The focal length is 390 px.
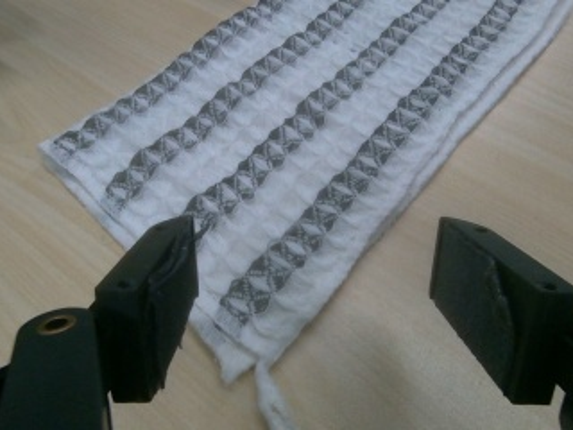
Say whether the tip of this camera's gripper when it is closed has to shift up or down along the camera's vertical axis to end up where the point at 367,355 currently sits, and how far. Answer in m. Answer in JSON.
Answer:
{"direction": "down", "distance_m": 0.036}

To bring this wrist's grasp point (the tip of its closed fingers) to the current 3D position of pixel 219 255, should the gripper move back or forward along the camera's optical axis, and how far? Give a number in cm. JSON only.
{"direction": "forward", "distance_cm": 3.1}

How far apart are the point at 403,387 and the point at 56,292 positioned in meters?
0.123

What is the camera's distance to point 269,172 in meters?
0.163

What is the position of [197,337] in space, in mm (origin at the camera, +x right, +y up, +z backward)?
(-29, -41, -128)

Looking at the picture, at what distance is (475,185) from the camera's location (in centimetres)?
15.7

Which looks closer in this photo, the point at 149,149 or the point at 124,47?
the point at 149,149

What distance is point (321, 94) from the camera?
18.6 cm

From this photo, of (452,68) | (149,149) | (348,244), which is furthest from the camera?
(452,68)

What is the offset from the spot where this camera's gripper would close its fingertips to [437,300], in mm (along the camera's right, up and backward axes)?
(33, -14, 9)

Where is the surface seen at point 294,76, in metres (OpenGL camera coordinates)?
(0.004, 0.069, -0.193)

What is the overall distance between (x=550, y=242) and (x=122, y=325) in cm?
14.7

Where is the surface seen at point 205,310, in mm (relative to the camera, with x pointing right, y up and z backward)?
(-28, -33, -132)

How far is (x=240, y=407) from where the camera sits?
11.7cm

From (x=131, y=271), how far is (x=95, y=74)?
0.170m

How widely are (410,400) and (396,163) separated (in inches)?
3.57

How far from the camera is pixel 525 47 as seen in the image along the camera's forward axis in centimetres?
20.0

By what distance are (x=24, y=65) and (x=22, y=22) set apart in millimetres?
43

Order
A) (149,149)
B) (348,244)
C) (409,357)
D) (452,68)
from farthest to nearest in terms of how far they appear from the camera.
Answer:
(452,68) > (149,149) > (348,244) > (409,357)

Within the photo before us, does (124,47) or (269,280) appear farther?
(124,47)

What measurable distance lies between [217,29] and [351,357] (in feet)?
0.603

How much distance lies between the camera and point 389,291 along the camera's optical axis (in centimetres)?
13.6

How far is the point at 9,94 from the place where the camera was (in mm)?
194

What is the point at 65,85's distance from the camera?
7.72 inches

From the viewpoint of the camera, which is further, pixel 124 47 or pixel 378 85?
pixel 124 47

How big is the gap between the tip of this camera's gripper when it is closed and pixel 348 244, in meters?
0.036

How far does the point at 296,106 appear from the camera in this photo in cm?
18.2
